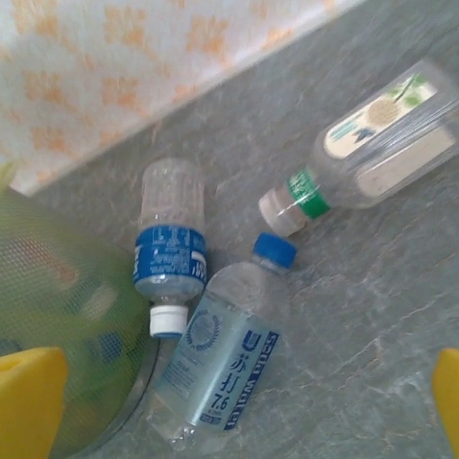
From the camera, which is not to the right of the other, the blue cap at (275, 248) or the blue label at (167, 250)? The blue label
A vertical line sweeps across the photo from left to right. Which does it reach last, the blue label at (167, 250) or the blue cap at (275, 248)? The blue cap
If the camera were level and pointing due south, would the green label at (301, 187) be toward the east or west? West
